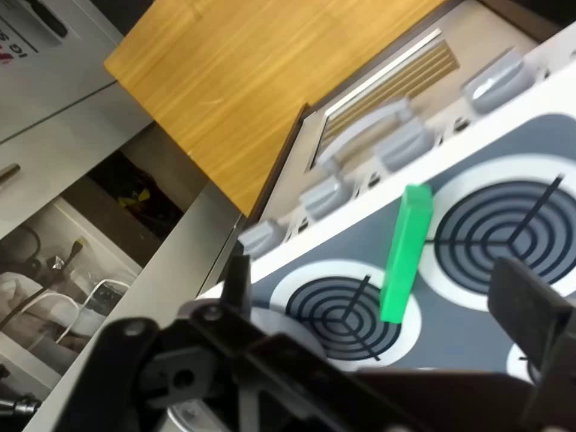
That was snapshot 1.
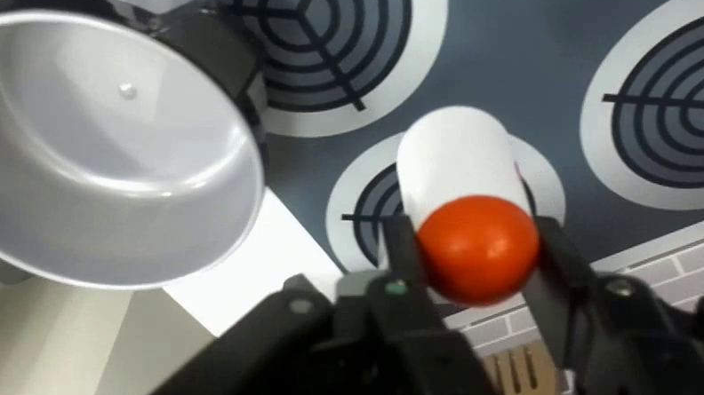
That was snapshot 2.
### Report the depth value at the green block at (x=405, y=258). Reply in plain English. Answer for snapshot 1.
The green block at (x=405, y=258) is at a depth of 27.2 centimetres.

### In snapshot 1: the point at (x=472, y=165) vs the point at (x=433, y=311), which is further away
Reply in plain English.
Seen from the camera, of the point at (x=472, y=165) and the point at (x=433, y=311) the further one is the point at (x=433, y=311).

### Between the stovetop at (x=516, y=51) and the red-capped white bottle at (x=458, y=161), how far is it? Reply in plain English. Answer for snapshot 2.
Taking depth into account, the red-capped white bottle at (x=458, y=161) and the stovetop at (x=516, y=51) are 11.6 centimetres apart.

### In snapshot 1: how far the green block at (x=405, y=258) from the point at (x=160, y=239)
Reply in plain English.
In the real scene, the green block at (x=405, y=258) and the point at (x=160, y=239) are separated by 89.2 centimetres, point to point.

